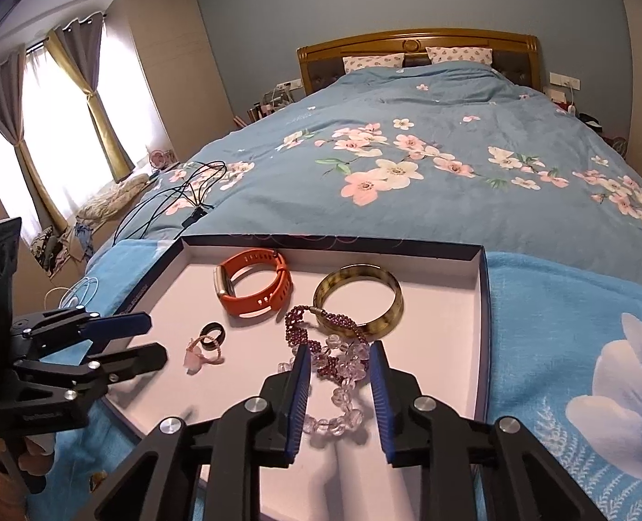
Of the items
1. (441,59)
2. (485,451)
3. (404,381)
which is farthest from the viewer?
(441,59)

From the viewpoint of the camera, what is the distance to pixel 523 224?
0.31 meters

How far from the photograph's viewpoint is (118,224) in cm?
172.5

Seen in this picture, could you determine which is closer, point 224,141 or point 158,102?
point 224,141

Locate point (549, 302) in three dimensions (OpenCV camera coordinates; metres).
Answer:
(0.155, 0.025, 0.145)

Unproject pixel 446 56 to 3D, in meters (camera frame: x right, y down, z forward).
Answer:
(0.750, -1.309, 1.305)

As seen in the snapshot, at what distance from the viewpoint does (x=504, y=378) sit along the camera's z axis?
12.4 centimetres

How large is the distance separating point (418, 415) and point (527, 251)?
0.32 metres

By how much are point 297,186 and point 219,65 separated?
8.877 ft

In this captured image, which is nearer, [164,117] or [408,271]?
[408,271]

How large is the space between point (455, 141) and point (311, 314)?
0.65 metres

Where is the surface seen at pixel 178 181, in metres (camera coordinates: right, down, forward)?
(-0.527, -0.298, 0.925)

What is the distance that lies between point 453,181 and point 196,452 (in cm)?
48.2

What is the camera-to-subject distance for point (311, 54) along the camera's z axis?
1.81 meters

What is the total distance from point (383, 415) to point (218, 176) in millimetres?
942

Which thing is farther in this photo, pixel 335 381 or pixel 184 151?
pixel 184 151

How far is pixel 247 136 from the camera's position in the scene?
1.11 metres

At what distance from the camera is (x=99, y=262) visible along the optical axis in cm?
40.4

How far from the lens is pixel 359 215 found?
0.40m

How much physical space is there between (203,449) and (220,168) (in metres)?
1.00

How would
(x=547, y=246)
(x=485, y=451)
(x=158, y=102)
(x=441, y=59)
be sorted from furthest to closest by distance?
(x=158, y=102) > (x=441, y=59) > (x=547, y=246) > (x=485, y=451)

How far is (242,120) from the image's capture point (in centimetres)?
258.4

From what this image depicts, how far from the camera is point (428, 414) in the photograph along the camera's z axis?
6.5 cm
